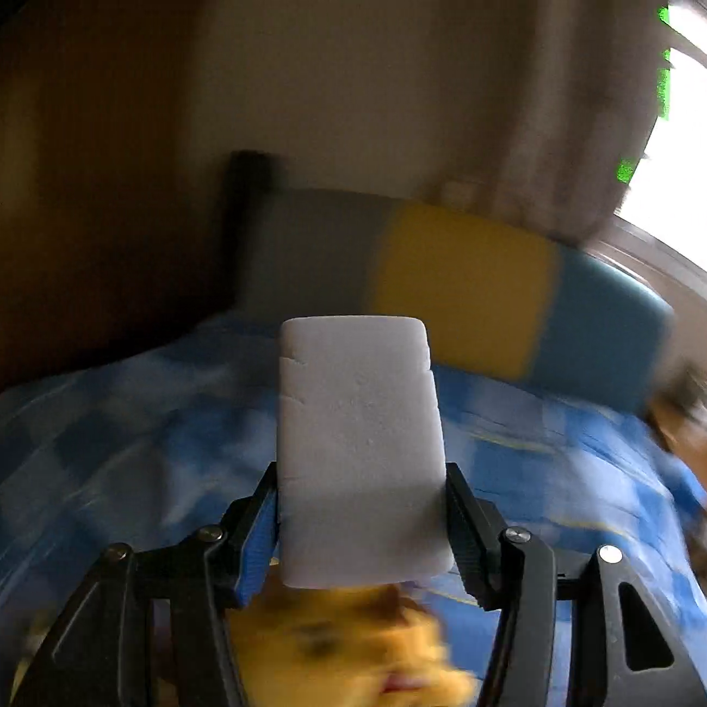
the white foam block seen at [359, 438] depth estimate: 4.3 inches
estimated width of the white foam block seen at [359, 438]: 2.2 inches
